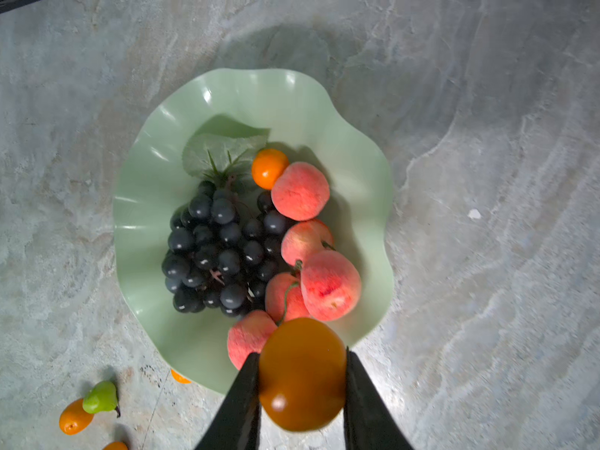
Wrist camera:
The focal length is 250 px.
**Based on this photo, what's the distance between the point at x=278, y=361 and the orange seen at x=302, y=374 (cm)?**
About 0.9 centimeters apart.

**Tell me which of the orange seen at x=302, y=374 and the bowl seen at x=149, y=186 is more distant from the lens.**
the bowl

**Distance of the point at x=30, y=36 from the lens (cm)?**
Maybe 31.7 centimeters.

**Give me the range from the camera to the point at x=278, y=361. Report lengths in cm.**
About 8.1 centimeters from the camera.

